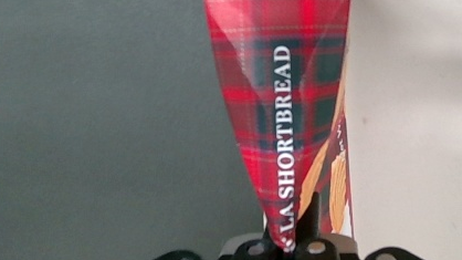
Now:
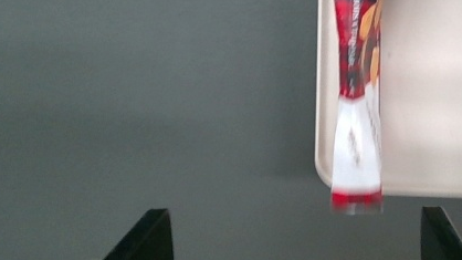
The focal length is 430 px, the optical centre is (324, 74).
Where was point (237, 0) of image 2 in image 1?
[152, 43]
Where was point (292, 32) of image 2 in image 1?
hidden
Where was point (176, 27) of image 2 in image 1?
[70, 81]
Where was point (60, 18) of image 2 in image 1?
out of view
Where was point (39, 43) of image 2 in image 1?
out of view
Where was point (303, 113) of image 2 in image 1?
[249, 194]
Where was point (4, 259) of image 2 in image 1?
out of view
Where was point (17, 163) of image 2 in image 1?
out of view
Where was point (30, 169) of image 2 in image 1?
out of view
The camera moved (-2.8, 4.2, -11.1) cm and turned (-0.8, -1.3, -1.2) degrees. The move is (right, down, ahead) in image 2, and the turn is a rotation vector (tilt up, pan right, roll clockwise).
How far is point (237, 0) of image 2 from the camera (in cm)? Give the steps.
Match in image 1: (152, 43)
Lens distortion: small
With the camera's turn undone = (152, 43) rotated by (0.8, 1.3, 1.2) degrees = (164, 34)
Parallax in x = 164 − 237 = -73 px
Pixels from centre = 164 − 324 = -160 px
Depth = (focal length × move right − pixels from centre × move ahead) / parallax = (430 × (-2.8) − (-160) × (-11.1)) / (-73) = (-1204 − 1776) / (-73) = -2980 / (-73) = 40.8 cm
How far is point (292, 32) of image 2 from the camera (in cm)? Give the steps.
Match in image 1: hidden, so can't triangulate
Depth by eye ≈ 40.6 cm
